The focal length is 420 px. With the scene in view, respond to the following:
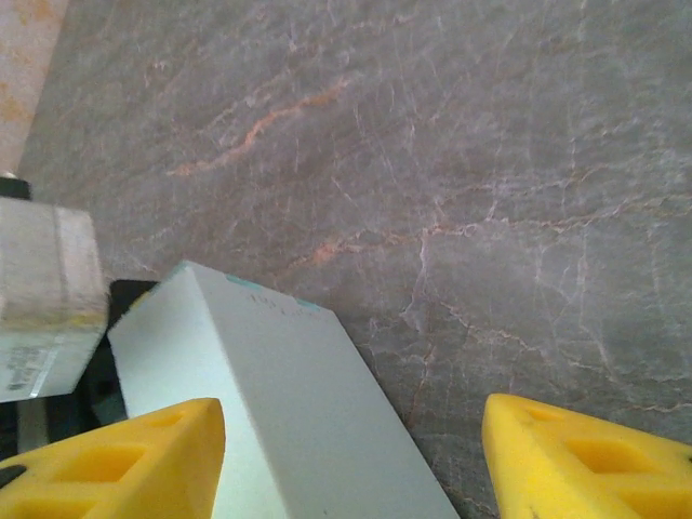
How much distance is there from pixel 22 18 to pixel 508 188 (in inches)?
26.72

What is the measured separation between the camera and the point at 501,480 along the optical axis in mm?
85

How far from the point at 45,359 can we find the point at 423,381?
0.15m

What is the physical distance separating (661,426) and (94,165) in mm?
489

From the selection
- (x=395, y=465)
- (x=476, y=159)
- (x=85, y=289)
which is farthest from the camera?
(x=476, y=159)

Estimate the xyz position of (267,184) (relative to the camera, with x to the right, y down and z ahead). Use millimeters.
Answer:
(-54, -47, 278)

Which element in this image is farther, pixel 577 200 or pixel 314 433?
pixel 577 200

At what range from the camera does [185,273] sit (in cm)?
14.7

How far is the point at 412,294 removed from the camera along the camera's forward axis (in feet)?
0.68

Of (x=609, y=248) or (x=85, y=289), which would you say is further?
(x=609, y=248)

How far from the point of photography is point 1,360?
104 millimetres

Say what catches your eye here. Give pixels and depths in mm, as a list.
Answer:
- box (281, 410): 135 mm

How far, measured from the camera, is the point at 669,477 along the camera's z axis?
0.198 feet

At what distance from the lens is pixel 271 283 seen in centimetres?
26.1

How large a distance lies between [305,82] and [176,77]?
160 millimetres

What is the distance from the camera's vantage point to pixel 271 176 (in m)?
0.28

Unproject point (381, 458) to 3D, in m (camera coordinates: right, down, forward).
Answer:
(0.012, 0.077, 0.159)

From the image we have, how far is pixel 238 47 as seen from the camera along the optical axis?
0.33 m
